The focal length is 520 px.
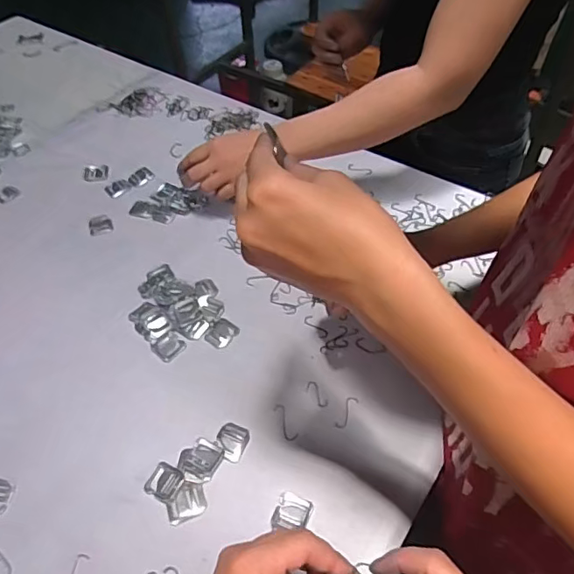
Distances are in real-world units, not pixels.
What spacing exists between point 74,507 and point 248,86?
2031 millimetres

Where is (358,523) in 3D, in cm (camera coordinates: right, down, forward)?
(6.3, 20.9, 46.2)

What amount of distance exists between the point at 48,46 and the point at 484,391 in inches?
44.38

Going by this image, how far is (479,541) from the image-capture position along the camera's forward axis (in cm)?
39.9

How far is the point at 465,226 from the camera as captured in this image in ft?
1.585

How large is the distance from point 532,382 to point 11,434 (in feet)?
1.611

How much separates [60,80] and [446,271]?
784 millimetres

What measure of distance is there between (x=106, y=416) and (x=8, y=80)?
0.757 metres

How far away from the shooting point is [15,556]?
0.459 m

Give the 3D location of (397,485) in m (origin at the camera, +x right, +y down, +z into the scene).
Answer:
(0.102, 0.183, 0.482)

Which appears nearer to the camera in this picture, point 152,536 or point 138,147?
point 152,536

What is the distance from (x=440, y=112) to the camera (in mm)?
609

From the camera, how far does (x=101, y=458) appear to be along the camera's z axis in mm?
511

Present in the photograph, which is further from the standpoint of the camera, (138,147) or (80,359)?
(138,147)

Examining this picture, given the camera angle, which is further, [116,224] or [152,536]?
[116,224]

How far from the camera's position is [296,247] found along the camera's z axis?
0.866ft

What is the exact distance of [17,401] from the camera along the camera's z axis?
0.549 meters

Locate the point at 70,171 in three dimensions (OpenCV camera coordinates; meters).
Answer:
(-0.328, -0.174, 0.793)

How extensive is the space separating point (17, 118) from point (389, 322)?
858mm

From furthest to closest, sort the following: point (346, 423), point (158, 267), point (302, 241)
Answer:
point (158, 267), point (346, 423), point (302, 241)

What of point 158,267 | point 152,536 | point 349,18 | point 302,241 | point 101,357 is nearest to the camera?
point 302,241

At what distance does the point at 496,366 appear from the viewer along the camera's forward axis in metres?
0.255

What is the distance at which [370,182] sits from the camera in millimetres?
756
